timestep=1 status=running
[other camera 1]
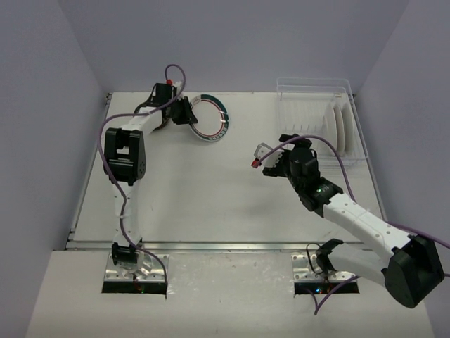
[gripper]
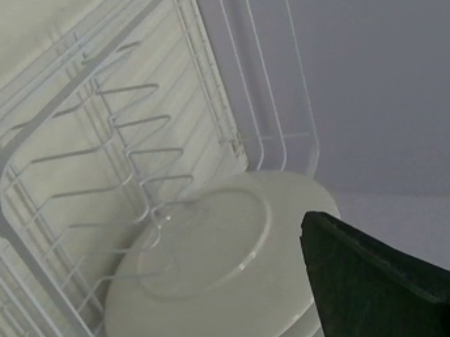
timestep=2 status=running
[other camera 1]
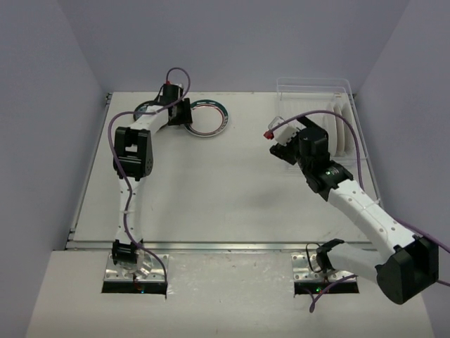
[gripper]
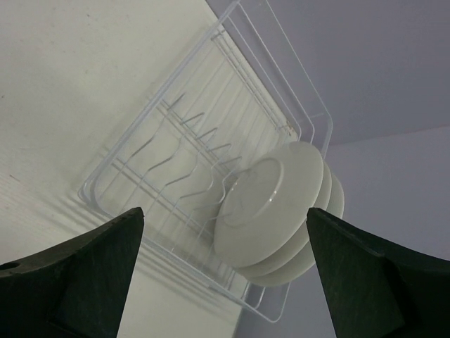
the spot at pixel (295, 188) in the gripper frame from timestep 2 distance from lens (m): 0.317
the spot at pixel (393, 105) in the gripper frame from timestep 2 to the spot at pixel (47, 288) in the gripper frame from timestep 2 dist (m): 0.602
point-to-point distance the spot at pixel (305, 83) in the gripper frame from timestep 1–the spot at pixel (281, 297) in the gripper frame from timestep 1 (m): 0.345
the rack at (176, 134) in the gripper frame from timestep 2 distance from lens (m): 0.418
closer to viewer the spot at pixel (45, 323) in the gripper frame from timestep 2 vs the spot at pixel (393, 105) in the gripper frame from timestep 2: spot at pixel (45, 323) in the gripper frame from timestep 2
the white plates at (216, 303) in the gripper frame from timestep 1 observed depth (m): 0.346
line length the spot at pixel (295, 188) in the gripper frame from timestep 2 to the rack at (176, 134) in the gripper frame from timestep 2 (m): 0.199
